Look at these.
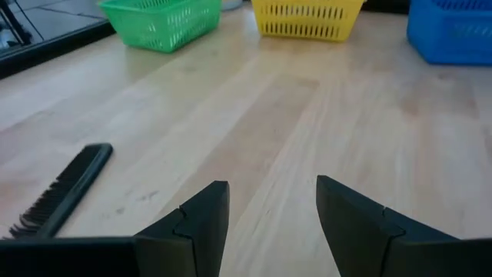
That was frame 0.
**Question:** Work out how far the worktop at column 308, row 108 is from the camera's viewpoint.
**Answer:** around 9.2 in

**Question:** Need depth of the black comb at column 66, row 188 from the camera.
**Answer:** around 6.6 in

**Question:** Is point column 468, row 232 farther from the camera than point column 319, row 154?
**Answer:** nope

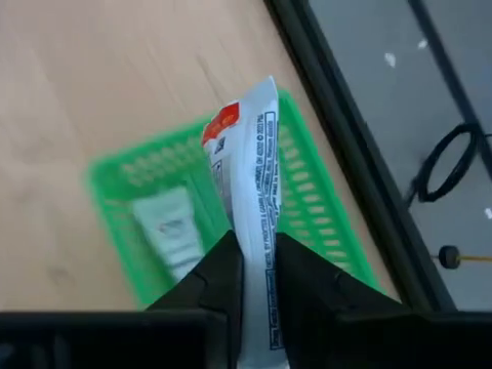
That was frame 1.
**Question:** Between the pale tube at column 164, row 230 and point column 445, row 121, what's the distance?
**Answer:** around 49.6 in

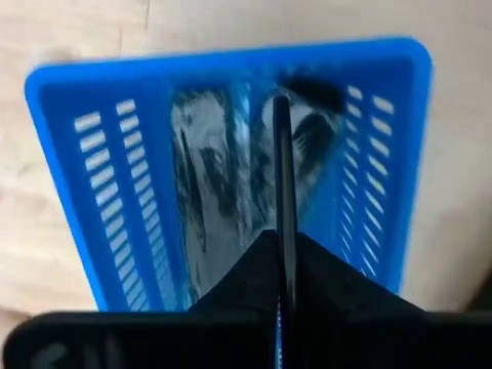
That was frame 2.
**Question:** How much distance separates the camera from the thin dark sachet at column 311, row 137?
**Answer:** around 6.0 in

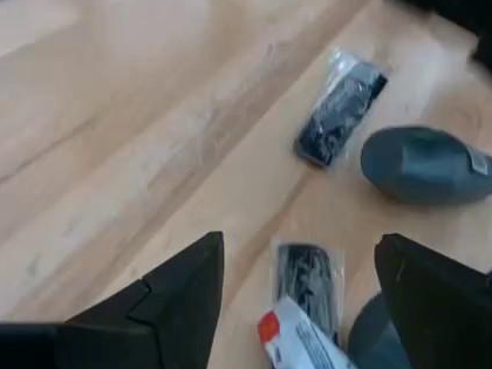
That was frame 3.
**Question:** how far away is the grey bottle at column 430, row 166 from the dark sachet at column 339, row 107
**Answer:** around 3.4 in

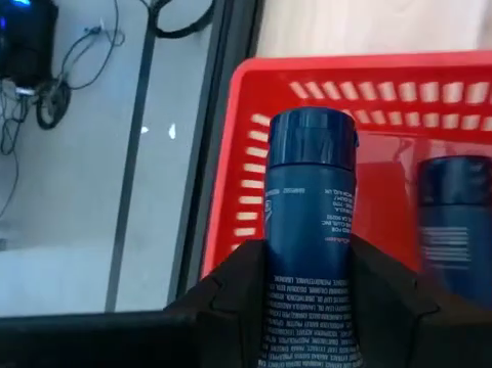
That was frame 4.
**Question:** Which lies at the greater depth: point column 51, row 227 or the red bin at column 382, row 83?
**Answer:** point column 51, row 227

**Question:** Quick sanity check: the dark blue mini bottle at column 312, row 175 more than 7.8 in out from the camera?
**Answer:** nope

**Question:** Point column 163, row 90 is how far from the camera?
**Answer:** around 50.9 in

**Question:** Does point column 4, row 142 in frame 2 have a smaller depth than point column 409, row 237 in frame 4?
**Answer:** nope

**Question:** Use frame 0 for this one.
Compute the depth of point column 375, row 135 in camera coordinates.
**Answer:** around 7.9 in

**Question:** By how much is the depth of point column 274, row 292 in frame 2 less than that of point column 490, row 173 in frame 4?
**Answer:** 1.8 in

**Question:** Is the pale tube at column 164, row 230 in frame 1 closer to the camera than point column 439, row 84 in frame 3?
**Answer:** yep

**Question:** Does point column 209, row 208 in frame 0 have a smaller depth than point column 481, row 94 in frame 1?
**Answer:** yep

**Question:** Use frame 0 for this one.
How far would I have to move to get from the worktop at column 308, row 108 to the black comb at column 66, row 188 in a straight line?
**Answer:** around 8.0 in

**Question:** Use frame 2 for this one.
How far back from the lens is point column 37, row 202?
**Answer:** around 7.5 in

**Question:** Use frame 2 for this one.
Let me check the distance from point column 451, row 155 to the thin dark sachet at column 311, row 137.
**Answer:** around 2.6 in

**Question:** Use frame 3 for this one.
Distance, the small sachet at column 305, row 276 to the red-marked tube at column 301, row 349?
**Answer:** around 1.7 in

